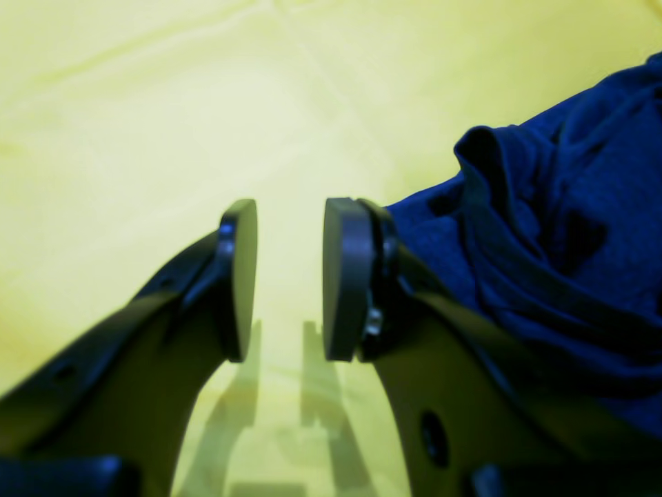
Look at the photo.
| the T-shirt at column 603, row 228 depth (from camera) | 18.4 cm |
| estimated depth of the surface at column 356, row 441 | 17.9 cm |
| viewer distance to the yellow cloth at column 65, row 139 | 22.0 cm |
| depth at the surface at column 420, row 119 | 23.2 cm |
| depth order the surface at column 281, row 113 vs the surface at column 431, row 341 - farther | The surface at column 281, row 113 |
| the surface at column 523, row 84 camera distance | 24.1 cm |
